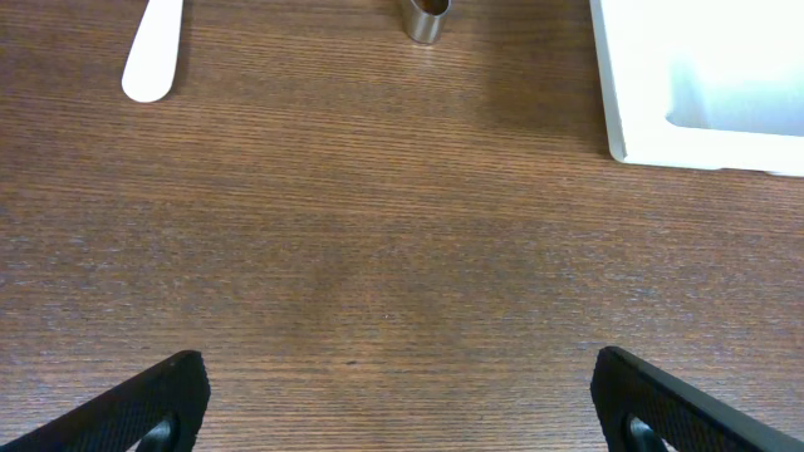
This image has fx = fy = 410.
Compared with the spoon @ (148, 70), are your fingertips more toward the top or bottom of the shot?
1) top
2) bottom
2) bottom

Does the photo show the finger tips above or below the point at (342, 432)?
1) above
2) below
1) above

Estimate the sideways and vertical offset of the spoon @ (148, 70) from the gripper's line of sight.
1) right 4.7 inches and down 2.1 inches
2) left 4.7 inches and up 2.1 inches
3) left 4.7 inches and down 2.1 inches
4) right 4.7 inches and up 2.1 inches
2) left 4.7 inches and up 2.1 inches

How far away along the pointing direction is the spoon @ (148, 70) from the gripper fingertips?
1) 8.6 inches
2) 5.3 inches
2) 5.3 inches

